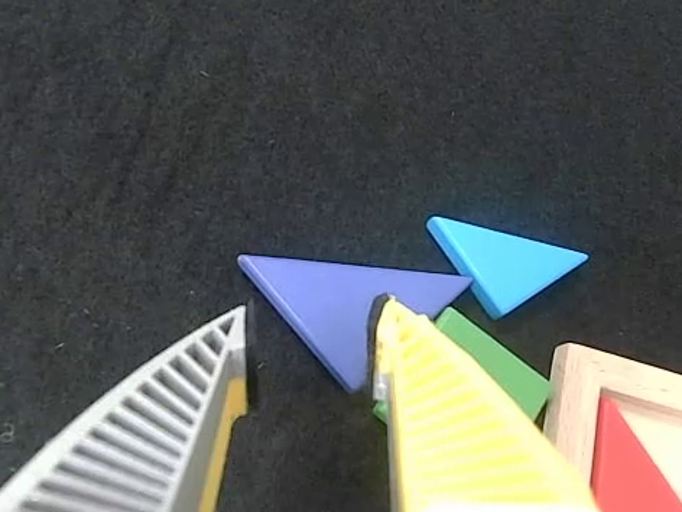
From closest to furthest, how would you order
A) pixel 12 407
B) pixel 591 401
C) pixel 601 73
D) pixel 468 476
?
pixel 468 476
pixel 12 407
pixel 591 401
pixel 601 73

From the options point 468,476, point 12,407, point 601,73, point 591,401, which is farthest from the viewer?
point 601,73

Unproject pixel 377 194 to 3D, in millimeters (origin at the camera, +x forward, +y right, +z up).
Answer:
(201, 11, 19)

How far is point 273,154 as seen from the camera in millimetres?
199

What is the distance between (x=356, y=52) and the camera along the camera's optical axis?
21.5 centimetres

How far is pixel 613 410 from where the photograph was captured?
0.187m

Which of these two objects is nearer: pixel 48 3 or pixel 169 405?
pixel 169 405

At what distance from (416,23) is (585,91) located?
0.061 meters

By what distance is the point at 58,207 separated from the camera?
182 millimetres

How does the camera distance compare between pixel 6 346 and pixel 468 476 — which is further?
pixel 6 346

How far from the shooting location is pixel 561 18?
0.768 ft

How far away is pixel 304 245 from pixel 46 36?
0.343 ft

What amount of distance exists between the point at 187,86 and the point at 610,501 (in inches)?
6.54

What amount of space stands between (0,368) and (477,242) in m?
0.135

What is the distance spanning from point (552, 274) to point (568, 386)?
32mm

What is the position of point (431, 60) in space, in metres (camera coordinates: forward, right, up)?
(0.219, 0.030, 0.065)

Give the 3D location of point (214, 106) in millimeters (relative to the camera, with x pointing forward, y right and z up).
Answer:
(200, -39, 47)

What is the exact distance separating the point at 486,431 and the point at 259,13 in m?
0.160

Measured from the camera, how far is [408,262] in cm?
19.5

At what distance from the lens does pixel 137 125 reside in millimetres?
194

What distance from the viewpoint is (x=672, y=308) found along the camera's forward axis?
0.206 meters

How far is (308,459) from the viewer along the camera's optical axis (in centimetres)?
17.4

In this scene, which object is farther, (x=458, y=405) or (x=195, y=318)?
(x=195, y=318)
